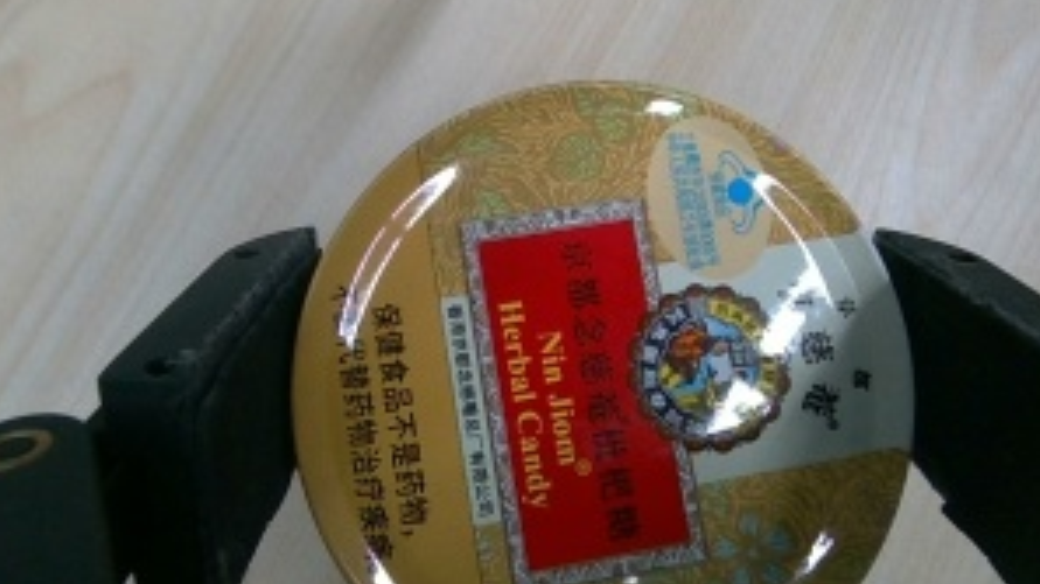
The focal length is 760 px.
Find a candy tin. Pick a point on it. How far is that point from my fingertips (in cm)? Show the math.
Where the fingertips would meet: at (590, 278), depth ~ 11.4 cm
Candy tin: at (604, 375), depth ~ 7.5 cm
Ahead = object depth - fingertip depth = 7.5 - 11.4 = -3.9 cm
Right of the fingertips ~ -0.2 cm
Down from the fingertips ~ 0.7 cm
Total distance = sqrt(ahead**2 + right**2 + down**2) = sqrt((-3.9)**2 + (-0.2)**2 + 0.7**2) = 4.0 cm
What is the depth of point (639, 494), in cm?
7.4
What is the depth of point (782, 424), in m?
0.076
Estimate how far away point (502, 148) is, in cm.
7.8
